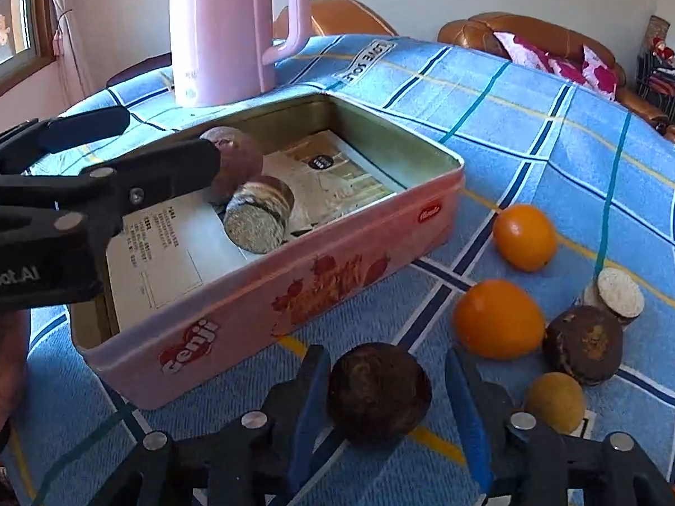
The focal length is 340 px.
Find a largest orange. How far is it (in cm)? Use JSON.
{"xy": [497, 320], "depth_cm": 13.2}
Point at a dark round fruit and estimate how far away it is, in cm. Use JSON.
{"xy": [379, 388], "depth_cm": 10.1}
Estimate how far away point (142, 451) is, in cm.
5.6
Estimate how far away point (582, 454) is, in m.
0.063
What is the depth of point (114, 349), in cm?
8.5
